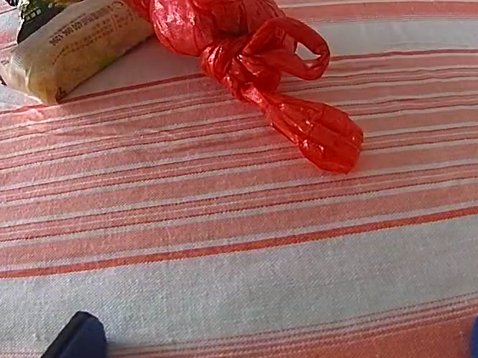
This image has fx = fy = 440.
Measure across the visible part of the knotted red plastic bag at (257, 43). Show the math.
Actual span ≈ 3.3 cm
Opposite edges: (220, 84), (285, 14)
Apparent span = √((285 − 220)² + (84 − 14)²) = 96 px
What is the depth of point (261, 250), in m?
0.126
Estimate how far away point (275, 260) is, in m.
0.124
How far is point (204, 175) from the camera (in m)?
0.143
